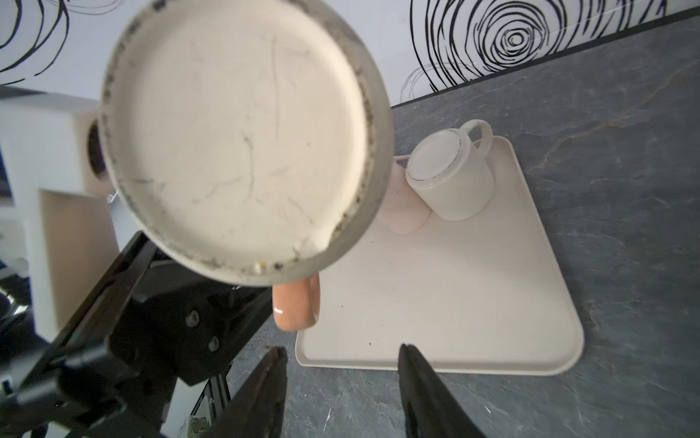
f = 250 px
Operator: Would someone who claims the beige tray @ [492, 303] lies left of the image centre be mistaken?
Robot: yes
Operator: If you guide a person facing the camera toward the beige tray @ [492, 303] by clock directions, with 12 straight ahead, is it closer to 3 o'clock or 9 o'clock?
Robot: 9 o'clock
